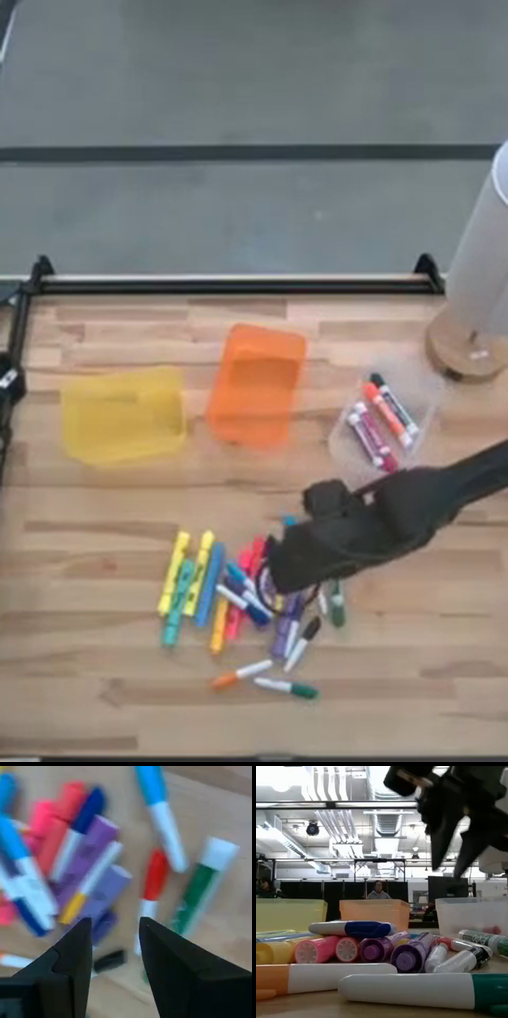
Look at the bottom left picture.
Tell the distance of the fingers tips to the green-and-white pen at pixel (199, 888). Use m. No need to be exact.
0.08
